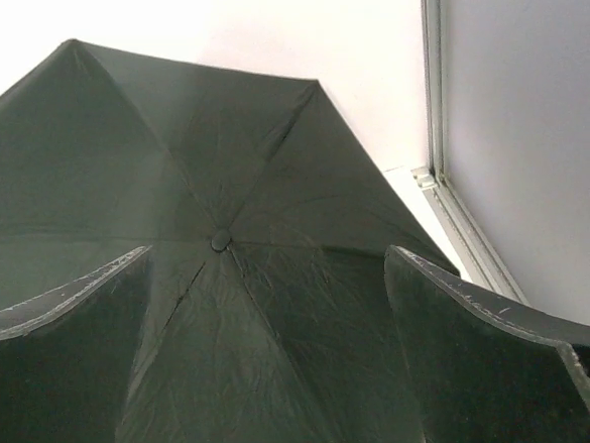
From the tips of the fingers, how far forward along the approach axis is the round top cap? The axial distance from the jaws to the round top cap is 12.6 cm.
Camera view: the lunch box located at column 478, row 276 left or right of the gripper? This photo doesn't show any lunch box.
